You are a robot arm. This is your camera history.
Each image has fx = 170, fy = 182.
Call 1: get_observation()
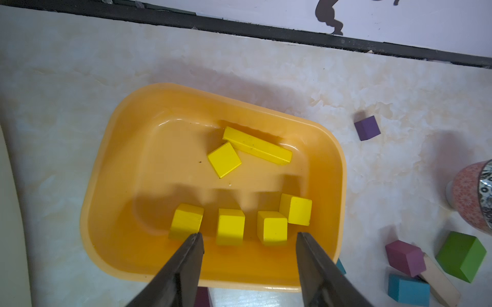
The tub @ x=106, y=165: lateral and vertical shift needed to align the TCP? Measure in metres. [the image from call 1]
Left 0.124 meters; up 0.007 meters.
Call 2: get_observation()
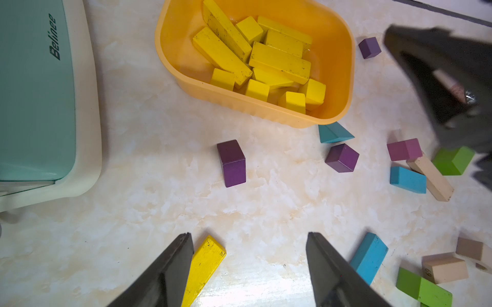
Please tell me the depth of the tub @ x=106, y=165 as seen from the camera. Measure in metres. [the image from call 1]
0.150 meters.
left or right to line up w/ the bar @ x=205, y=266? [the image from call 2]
Left.
